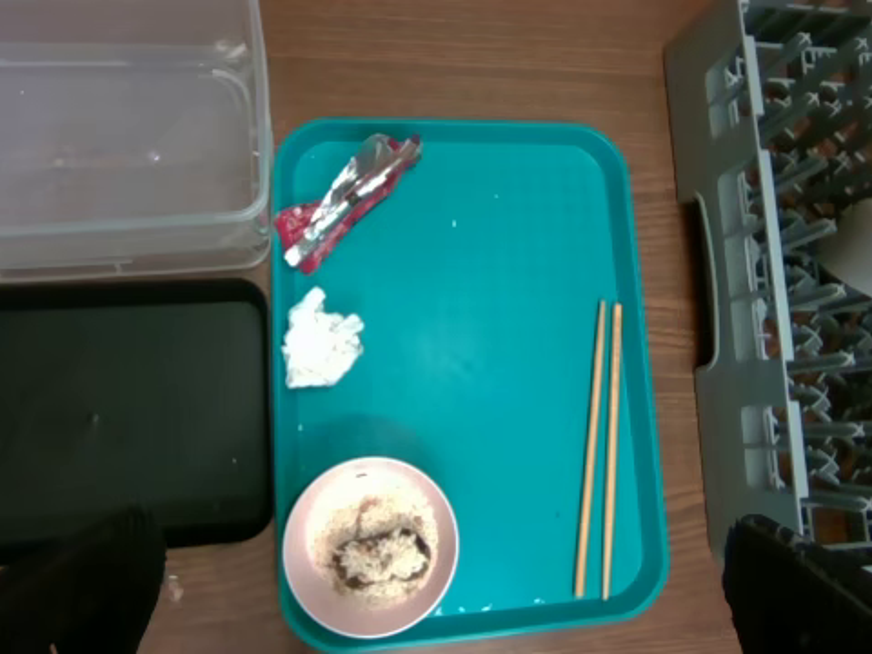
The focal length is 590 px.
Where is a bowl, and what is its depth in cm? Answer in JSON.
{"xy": [358, 478], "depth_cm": 43.0}
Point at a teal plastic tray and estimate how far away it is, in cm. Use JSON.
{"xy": [475, 269], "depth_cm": 49.7}
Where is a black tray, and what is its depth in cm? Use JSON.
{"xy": [68, 406], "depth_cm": 43.1}
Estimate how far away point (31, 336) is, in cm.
43.4
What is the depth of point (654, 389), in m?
0.509
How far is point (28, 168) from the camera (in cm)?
45.1
